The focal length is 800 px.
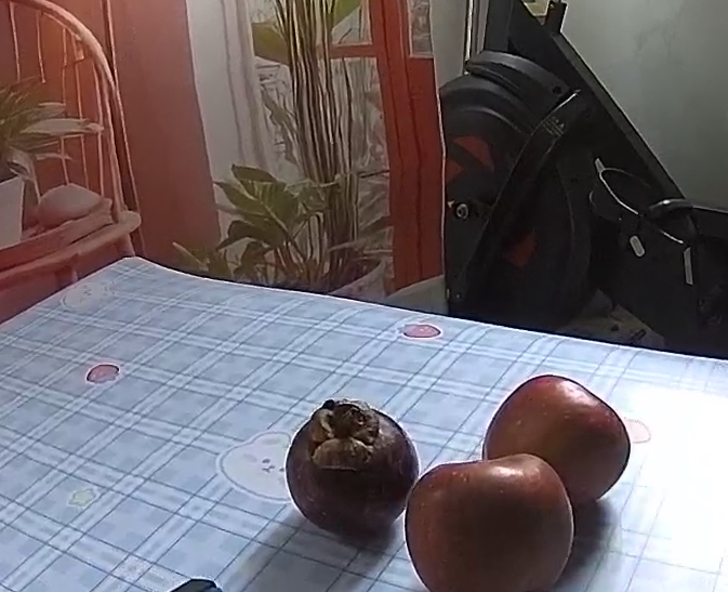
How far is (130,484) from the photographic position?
42.6cm

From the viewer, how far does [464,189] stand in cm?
141.1

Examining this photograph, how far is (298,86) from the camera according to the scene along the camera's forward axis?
1.149 metres

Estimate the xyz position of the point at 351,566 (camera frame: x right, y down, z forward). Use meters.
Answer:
(-0.007, 0.119, 0.345)

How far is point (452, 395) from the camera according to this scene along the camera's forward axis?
0.470 m

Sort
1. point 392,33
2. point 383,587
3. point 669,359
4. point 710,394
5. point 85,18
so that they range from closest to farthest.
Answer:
point 383,587 < point 710,394 < point 669,359 < point 85,18 < point 392,33

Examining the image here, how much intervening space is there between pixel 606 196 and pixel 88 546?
717mm

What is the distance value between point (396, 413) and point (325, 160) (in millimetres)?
793

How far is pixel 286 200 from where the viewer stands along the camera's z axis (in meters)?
1.190

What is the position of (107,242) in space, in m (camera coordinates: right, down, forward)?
(-0.348, -0.077, 1.065)

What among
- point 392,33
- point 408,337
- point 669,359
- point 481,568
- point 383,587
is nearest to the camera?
point 481,568

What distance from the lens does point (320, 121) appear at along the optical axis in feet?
3.874

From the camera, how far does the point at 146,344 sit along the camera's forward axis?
589 millimetres

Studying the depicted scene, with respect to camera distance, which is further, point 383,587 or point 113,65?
point 113,65

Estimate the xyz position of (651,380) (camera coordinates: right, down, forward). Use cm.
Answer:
(17.0, 4.9, 46.0)

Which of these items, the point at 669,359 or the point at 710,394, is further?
the point at 669,359

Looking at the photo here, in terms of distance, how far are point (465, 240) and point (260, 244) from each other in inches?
15.69

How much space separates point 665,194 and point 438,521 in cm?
89.4

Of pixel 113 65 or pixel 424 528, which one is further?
pixel 113 65

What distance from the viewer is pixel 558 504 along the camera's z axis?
0.292m

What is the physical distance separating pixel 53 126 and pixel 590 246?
0.807 metres

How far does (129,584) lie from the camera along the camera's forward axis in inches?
13.70

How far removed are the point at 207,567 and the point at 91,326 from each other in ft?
1.094
